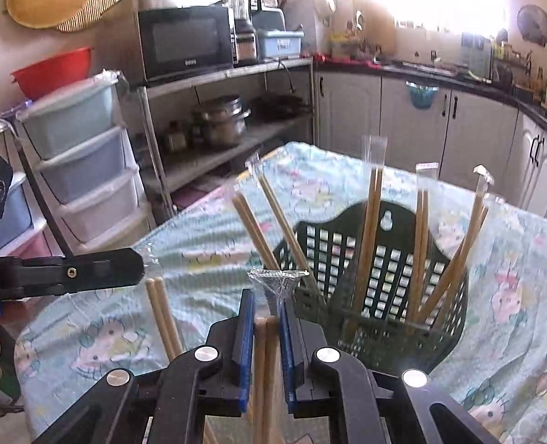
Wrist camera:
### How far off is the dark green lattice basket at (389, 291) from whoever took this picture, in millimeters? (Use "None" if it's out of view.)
267

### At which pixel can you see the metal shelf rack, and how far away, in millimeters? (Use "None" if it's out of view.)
(228, 151), 1200 millimeters

